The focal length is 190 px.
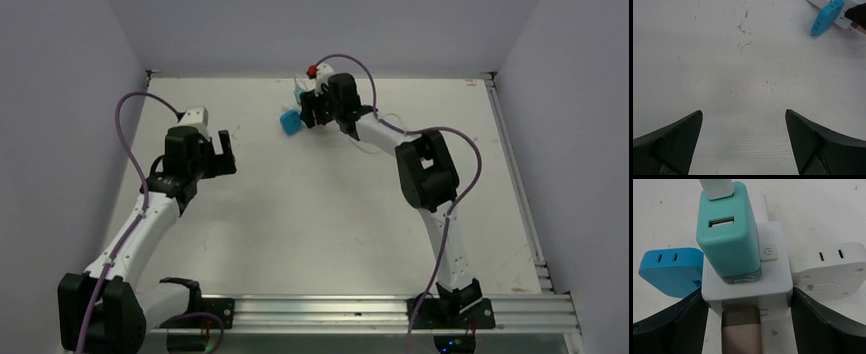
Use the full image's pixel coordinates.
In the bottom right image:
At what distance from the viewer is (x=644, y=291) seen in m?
0.213

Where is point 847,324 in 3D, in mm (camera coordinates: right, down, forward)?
(39, 23, 76)

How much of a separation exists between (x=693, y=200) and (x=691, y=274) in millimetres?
114

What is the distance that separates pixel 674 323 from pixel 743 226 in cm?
5.3

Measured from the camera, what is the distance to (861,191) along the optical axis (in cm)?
20.6

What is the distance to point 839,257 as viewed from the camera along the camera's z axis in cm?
12.7

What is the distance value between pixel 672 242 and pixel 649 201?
6.2 cm

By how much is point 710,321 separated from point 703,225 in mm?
133

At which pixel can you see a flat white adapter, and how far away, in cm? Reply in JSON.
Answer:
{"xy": [833, 270], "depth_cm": 13.1}

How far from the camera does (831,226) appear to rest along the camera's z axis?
20.3 centimetres

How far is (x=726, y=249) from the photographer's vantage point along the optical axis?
0.094 metres

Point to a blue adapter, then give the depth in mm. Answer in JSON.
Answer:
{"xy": [672, 270], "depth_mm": 145}

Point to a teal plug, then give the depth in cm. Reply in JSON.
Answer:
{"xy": [729, 231], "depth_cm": 8.9}

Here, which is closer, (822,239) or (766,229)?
(766,229)

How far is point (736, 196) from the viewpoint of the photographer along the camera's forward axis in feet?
0.323

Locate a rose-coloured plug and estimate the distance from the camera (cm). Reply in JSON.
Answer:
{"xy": [743, 344], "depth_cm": 11.6}

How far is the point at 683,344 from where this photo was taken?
92mm

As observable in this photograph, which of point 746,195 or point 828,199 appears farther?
point 828,199

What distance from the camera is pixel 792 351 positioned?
0.185m

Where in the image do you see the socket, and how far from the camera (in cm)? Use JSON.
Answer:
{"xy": [775, 278], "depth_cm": 12.1}

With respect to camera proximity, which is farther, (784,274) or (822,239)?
(822,239)

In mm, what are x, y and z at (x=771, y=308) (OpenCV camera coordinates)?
(15, 30, 137)
